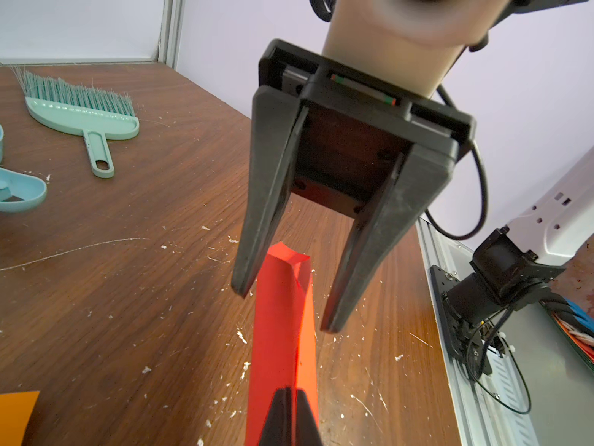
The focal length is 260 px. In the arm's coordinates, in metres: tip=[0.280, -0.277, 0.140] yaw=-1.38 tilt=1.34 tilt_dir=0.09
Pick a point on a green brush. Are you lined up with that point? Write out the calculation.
Green brush: at (92, 113)
Where the gripper would land if it went straight down: (287, 394)
Error right in the picture ≈ -0.237 m
Error up in the picture ≈ 0.326 m
Picture right, in the arm's axes = (cos(yaw), sin(yaw)) = (cos(-1.38), sin(-1.38)) = (0.190, -0.982)
Picture up, in the arm's axes = (-sin(yaw), cos(yaw)) = (0.982, 0.190)
Move = error right · picture right + error up · picture up = -0.237 · (0.190, -0.982) + 0.326 · (0.982, 0.190) = (0.275, 0.295) m
Target = tip + move = (0.280, -0.277) + (0.275, 0.295) = (0.555, 0.018) m
Length of the move = √(0.275² + 0.295²) = 0.403 m
Lined up (within 0.02 m)? 0.403 ≥ 0.02, so no
